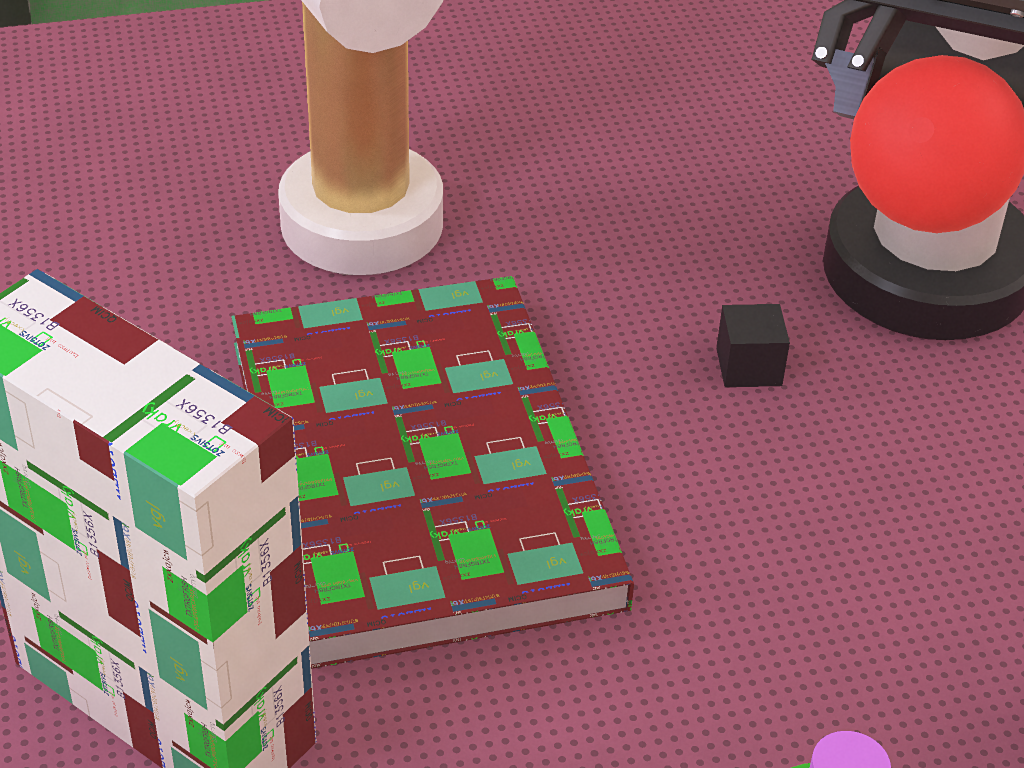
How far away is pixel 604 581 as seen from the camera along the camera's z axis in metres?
0.95

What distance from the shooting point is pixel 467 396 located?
1051 millimetres

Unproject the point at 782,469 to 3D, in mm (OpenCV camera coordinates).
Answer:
(151, 48, 1048)

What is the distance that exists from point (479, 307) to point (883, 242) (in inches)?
9.85

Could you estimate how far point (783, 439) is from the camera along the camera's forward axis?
106.5 cm

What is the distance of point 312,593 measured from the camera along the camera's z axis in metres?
0.94

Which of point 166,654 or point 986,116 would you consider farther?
point 166,654

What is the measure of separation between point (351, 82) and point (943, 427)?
0.40 meters

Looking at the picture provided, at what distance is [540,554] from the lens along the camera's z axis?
38.07 inches

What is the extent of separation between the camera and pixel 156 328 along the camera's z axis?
3.671 feet

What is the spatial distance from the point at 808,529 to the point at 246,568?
0.36m

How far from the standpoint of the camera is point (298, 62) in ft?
4.36

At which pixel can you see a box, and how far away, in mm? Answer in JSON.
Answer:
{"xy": [150, 538], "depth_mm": 763}

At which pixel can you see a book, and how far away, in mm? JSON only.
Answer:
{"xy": [432, 471], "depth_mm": 1008}

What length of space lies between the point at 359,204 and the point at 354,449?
7.57 inches

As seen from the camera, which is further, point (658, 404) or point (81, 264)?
point (81, 264)

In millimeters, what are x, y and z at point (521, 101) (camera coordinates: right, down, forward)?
(7, -196, 1301)

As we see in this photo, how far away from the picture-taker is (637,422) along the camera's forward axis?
1.07 m

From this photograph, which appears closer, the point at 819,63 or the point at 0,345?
the point at 819,63
